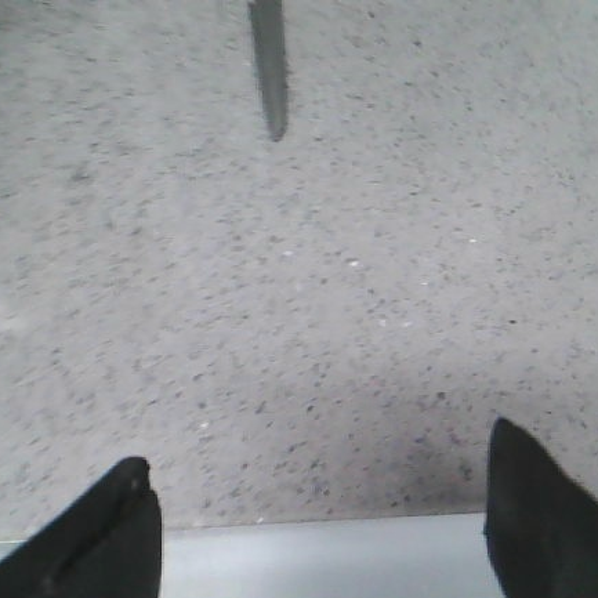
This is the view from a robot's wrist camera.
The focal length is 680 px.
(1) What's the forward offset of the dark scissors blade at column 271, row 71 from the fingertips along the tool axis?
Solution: 23.6 cm
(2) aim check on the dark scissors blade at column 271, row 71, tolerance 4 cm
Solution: no
